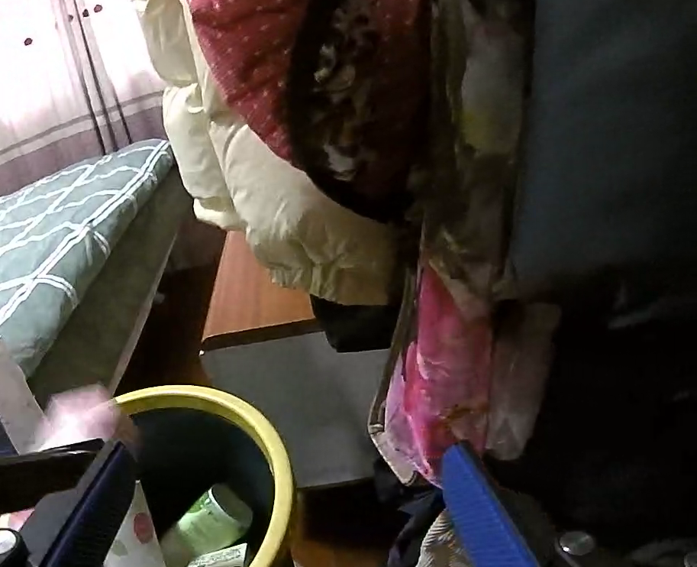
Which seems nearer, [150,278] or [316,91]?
[316,91]

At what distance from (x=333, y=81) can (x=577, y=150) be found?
0.338 feet

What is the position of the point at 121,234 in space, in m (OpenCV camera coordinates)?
(-0.693, -0.164, 1.326)

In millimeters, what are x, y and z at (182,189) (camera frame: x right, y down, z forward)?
(-755, -443, 2042)

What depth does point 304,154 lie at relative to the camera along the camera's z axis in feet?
0.678

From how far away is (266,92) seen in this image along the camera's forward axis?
18.6 cm

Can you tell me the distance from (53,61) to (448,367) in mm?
3212

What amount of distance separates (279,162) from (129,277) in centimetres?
126.0

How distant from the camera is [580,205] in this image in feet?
0.384

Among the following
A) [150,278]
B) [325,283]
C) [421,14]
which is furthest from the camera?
[150,278]

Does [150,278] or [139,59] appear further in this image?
[139,59]

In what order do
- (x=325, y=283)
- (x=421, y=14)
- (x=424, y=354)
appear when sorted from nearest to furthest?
(x=421, y=14)
(x=424, y=354)
(x=325, y=283)

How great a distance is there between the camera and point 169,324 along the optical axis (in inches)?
70.22

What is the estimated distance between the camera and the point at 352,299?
30.3 centimetres

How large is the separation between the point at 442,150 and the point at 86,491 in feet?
0.528

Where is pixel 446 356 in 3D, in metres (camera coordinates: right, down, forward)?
(0.043, 0.031, 0.198)

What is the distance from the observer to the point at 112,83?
249.6 centimetres

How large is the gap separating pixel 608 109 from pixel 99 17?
10.255 feet

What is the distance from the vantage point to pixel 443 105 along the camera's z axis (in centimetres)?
16.9

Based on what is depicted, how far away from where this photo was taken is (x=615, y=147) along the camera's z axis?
0.334ft

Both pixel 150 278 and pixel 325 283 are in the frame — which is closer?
pixel 325 283

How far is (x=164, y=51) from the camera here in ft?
0.969
